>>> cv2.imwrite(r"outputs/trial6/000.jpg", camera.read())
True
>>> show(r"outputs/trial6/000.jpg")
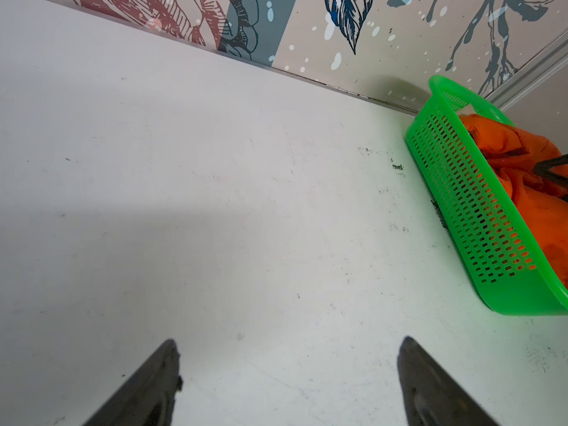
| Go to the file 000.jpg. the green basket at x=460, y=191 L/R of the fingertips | Right. |
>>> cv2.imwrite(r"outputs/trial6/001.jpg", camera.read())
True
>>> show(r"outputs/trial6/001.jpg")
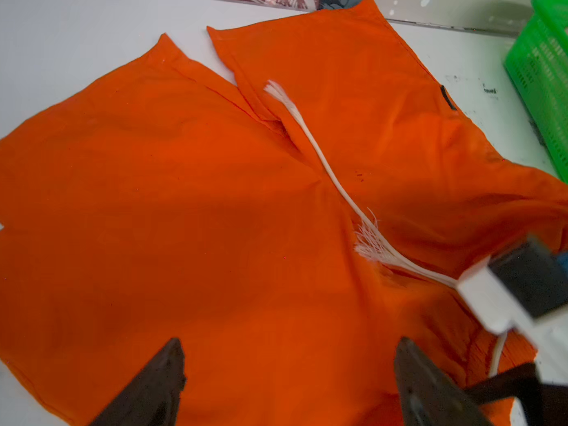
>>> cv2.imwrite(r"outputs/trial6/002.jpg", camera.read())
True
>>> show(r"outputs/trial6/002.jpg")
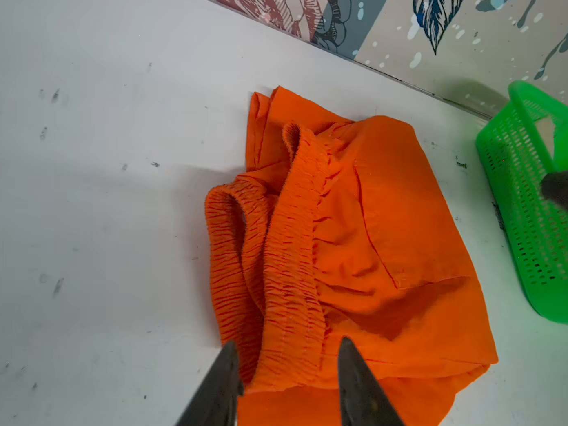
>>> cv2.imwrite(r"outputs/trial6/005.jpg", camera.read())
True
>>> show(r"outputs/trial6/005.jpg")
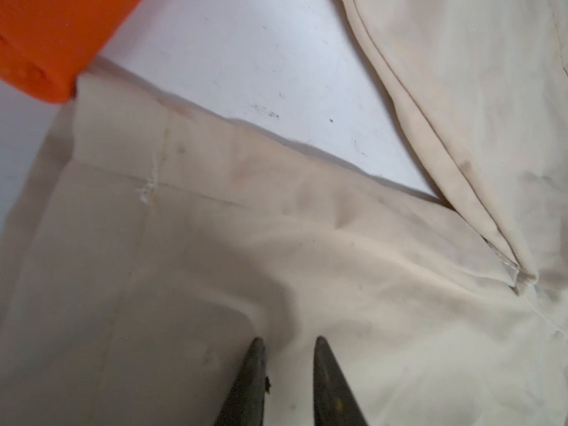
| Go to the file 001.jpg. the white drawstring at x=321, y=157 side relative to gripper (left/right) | Right. |
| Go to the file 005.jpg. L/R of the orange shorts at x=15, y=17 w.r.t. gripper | Left. |
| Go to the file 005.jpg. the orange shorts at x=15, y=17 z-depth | 0.052 meters. |
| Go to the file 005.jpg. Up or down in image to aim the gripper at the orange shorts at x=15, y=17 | Up. |
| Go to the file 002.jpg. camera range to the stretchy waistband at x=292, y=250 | 0.227 meters. |
